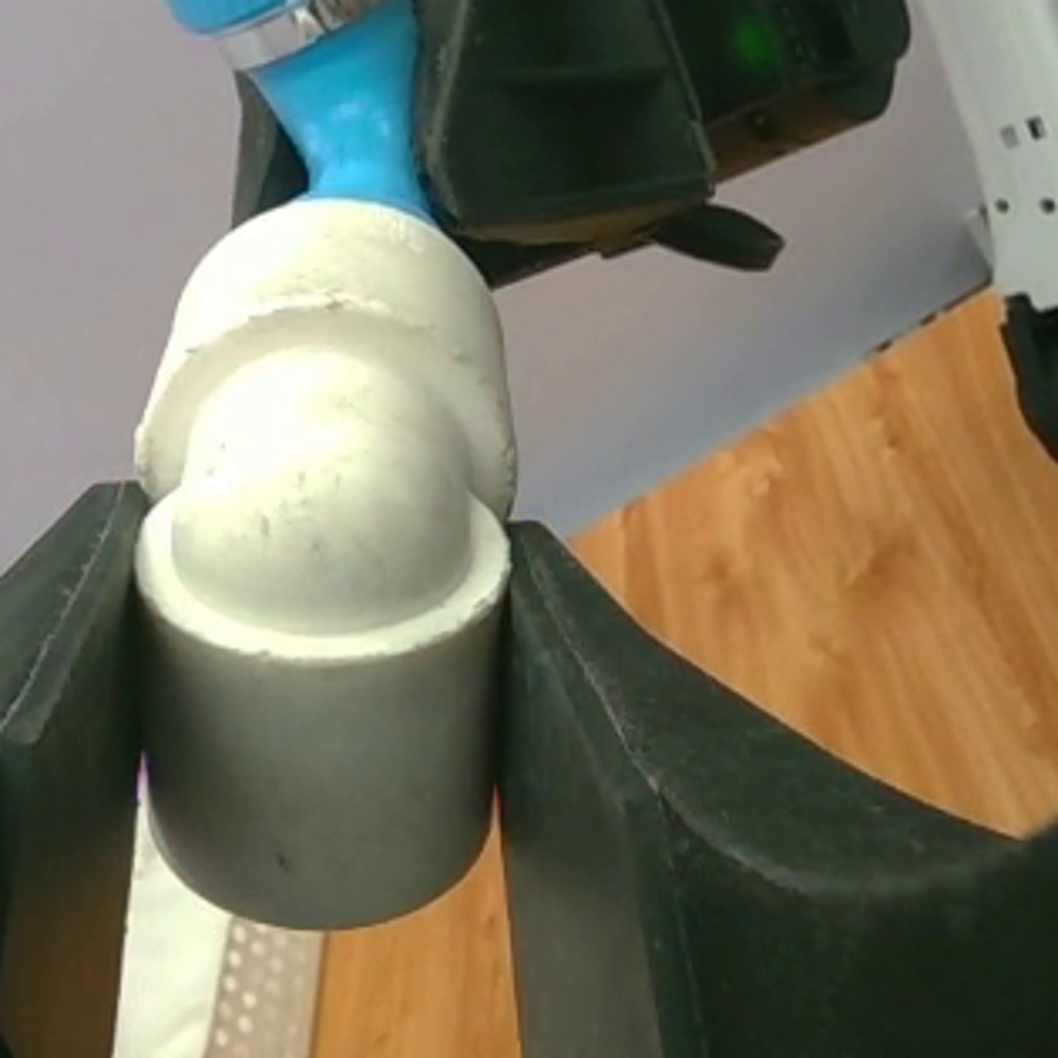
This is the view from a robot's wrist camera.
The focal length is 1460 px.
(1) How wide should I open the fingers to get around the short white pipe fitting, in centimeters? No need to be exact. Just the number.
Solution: 3
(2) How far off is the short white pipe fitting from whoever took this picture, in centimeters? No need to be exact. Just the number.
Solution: 12
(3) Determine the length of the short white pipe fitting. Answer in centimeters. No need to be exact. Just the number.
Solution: 7
